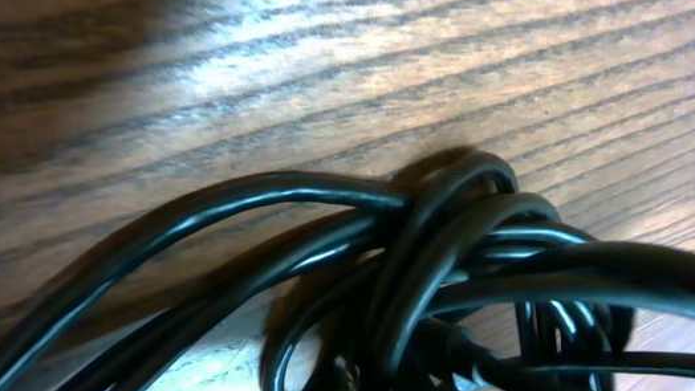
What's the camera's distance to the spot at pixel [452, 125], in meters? It's about 0.085 meters away.
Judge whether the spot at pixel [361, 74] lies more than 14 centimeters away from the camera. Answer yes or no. no
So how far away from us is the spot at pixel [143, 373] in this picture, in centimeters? About 7.4 centimeters from the camera.
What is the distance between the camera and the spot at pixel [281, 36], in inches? The camera is 2.4 inches from the spot at pixel [281, 36].
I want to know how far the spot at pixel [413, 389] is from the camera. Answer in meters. Maybe 0.065 meters.
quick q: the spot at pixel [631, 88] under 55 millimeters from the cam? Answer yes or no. no
